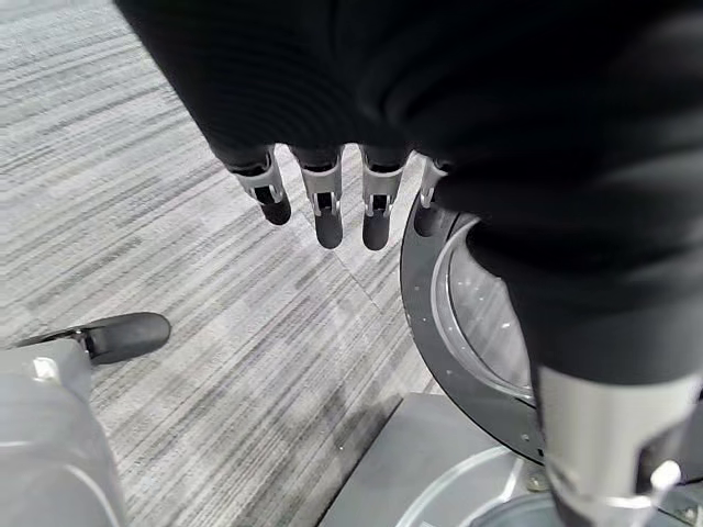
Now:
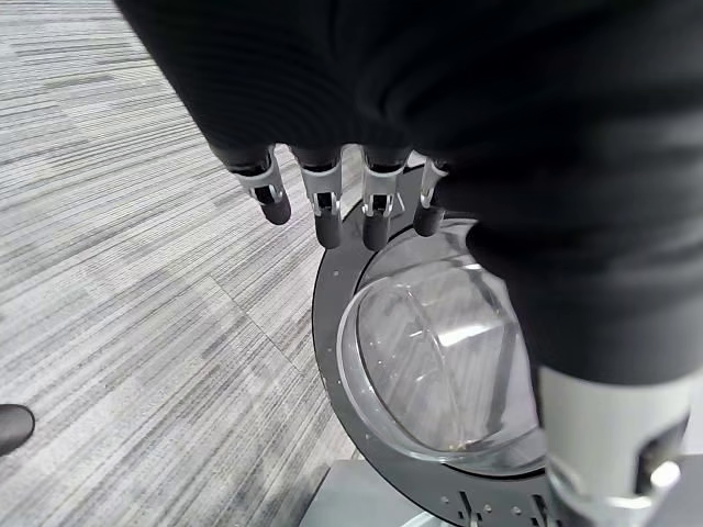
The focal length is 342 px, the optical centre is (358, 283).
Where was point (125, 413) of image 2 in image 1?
[236, 328]
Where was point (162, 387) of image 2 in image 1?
[263, 310]
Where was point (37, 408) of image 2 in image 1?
[171, 318]
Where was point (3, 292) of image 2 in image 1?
[139, 218]
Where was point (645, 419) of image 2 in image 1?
on the gripper
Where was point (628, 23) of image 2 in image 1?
on the gripper
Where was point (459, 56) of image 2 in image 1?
on the gripper
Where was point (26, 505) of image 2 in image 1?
[165, 393]
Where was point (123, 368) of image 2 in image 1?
[233, 291]
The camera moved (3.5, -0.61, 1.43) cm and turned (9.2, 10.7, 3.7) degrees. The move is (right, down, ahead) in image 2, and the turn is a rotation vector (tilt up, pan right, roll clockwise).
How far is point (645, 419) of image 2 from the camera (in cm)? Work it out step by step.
In image 1: it moves with the camera, so can't triangulate
Estimated depth ≈ 6.5 cm
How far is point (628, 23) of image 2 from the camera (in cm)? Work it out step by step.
In image 1: it moves with the camera, so can't triangulate
Estimated depth ≈ 3.8 cm
